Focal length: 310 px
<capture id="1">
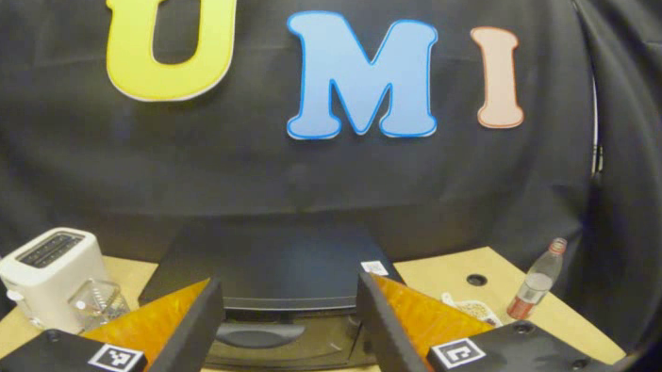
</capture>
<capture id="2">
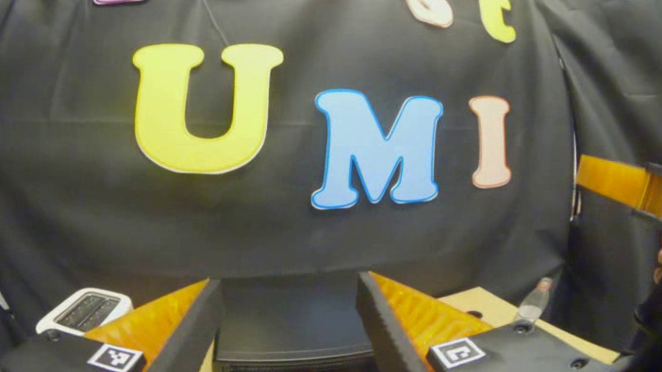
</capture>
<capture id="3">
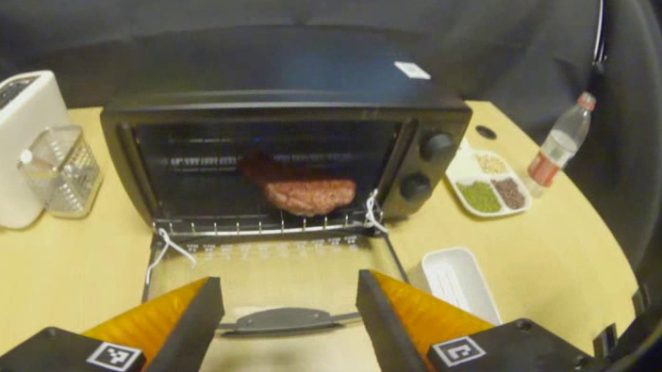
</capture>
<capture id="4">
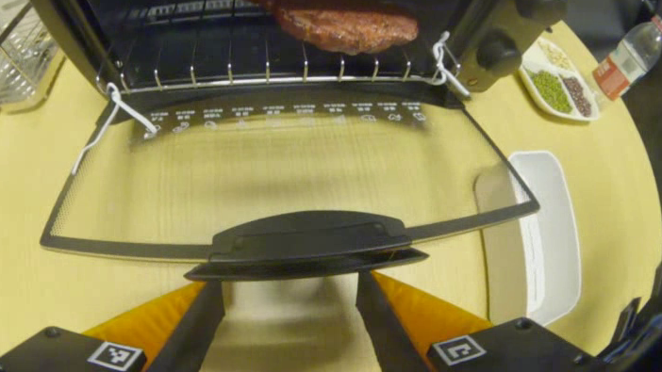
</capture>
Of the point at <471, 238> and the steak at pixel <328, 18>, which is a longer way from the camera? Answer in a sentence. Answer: The point at <471, 238> sits farther back.
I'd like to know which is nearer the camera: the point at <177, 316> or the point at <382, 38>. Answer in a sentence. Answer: The point at <177, 316> is the nearer one.
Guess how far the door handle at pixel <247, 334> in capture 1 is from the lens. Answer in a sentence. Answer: It's about 11.9 inches away.
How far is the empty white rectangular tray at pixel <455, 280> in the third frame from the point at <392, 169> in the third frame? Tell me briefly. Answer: Looks like 7.0 inches.
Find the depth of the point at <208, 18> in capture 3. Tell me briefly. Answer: Close to 16.6 inches.
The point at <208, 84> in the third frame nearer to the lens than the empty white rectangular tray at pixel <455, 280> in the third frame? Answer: yes
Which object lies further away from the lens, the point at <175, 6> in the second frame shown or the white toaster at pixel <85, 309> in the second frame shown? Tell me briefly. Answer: the point at <175, 6> in the second frame shown
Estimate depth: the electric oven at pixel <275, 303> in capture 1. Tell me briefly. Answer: 13.1 inches or so.
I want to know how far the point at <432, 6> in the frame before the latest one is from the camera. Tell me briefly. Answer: Roughly 20.1 inches.
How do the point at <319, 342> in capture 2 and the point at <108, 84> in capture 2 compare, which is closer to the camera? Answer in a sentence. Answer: The point at <319, 342> in capture 2 is closer to the camera.
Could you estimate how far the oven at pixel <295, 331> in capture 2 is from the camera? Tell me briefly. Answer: Maybe 17.1 inches.
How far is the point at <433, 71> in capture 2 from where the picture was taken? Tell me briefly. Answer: 30.4 inches or so.
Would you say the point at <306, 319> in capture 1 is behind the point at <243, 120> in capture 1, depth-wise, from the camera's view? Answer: no
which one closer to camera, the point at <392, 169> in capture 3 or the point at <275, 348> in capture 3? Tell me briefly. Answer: The point at <275, 348> in capture 3, I think.
